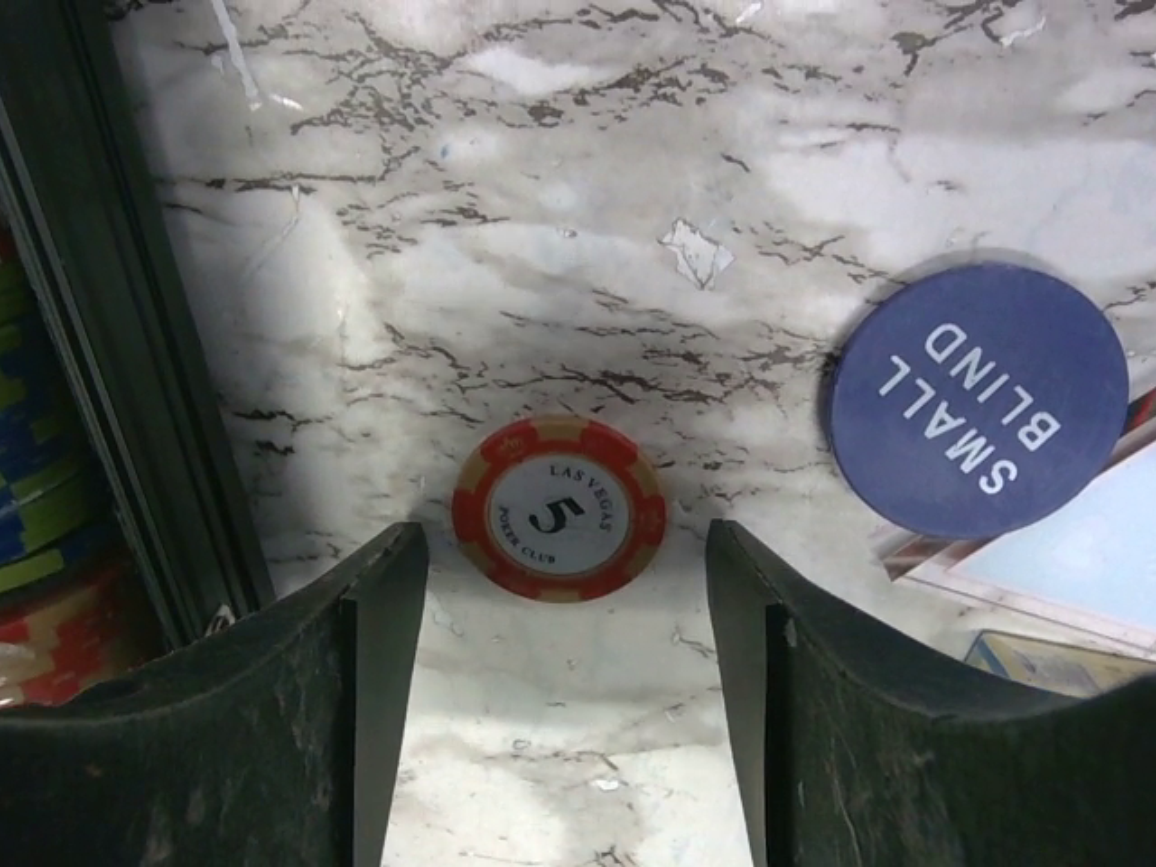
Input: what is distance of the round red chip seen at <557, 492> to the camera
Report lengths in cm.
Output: 14.5cm
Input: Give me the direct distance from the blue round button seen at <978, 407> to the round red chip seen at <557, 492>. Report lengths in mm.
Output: 74mm
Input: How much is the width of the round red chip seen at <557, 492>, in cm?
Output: 4.0cm
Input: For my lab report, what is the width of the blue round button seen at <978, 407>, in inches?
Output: 1.9in
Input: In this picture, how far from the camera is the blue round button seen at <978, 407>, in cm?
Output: 13.0cm
